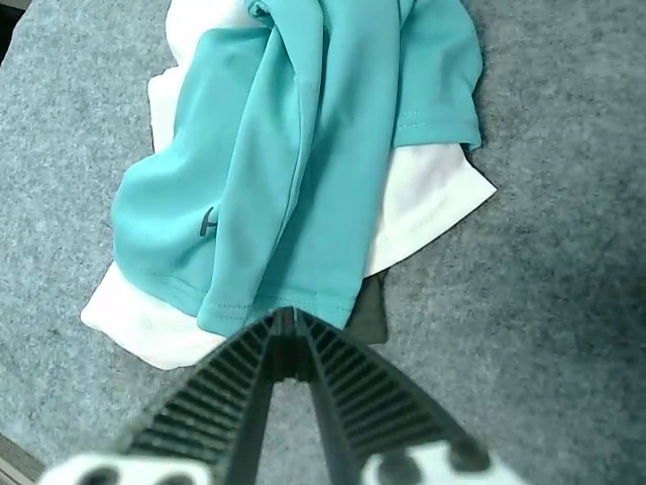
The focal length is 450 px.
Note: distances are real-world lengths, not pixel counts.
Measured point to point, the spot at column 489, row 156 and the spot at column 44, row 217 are 306 mm apart.
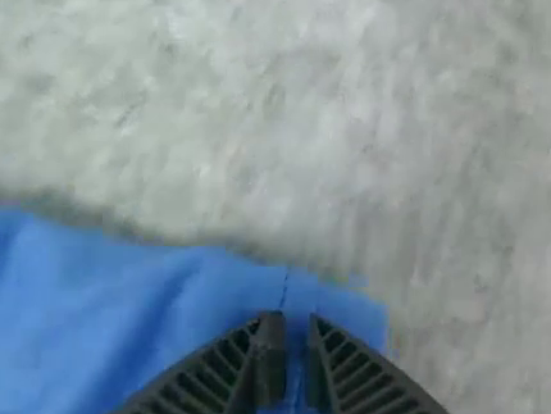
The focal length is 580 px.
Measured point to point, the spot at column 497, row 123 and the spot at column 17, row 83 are 116 mm apart.
